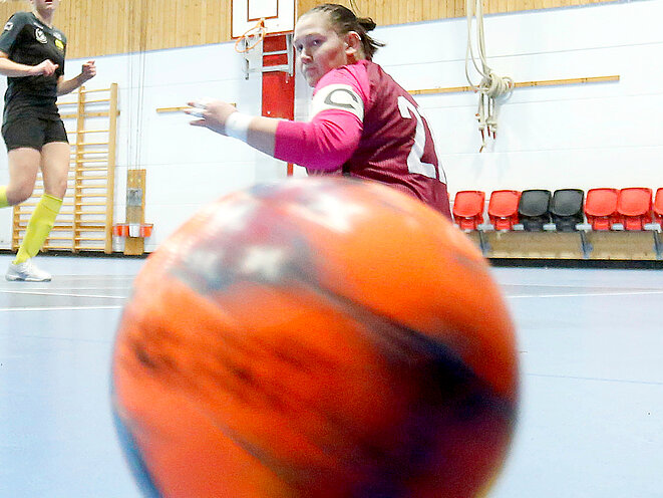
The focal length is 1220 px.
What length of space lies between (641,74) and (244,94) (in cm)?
507

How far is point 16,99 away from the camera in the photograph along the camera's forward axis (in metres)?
7.16

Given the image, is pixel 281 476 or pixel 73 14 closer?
pixel 281 476

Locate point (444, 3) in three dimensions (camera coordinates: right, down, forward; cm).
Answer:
(133, -292, 1455)

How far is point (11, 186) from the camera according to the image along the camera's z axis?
723cm

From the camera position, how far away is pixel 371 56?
3.68 metres

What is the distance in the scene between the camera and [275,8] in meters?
15.2

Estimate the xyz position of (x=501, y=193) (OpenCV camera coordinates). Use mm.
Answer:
(1915, -645, 14148)

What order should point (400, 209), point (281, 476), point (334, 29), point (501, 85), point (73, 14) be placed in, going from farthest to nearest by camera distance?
point (73, 14)
point (501, 85)
point (334, 29)
point (400, 209)
point (281, 476)

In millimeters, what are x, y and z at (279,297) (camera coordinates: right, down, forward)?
(-48, 44, 1109)

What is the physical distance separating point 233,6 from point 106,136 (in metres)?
3.16

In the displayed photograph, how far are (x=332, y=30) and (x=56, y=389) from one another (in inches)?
53.0

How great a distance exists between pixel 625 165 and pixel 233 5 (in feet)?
17.5

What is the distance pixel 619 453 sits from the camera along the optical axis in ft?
6.83

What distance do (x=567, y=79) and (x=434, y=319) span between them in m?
13.1

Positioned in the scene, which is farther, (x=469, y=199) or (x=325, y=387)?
(x=469, y=199)

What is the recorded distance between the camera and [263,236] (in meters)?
1.18

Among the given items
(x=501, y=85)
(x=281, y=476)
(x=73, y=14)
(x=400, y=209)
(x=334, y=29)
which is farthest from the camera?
(x=73, y=14)

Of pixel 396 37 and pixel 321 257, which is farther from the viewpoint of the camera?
pixel 396 37

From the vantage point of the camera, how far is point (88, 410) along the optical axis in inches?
94.9

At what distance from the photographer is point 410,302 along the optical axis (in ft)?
3.76

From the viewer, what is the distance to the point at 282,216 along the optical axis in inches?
47.5

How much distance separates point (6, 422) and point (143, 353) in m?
1.14
